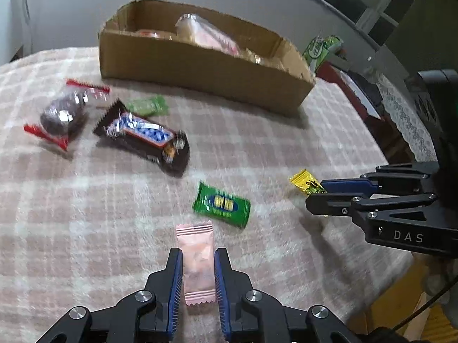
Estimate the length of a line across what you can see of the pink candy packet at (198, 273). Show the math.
Physical span ≈ 4.7 cm
Edges: (193, 224), (202, 303)
Apparent span = √((202 − 193)² + (303 − 224)²) = 80 px
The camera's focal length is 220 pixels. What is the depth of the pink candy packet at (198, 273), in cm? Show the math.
Depth = focal length × physical span / apparent span = 220 × 4.7 / 80 = 12.9 cm
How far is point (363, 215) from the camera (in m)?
0.109
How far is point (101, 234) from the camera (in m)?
0.138
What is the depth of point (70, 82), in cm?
16.9
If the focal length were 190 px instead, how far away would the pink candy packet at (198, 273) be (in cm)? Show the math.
Depth = focal length × physical span / apparent span = 190 × 4.7 / 80 = 11.2 cm
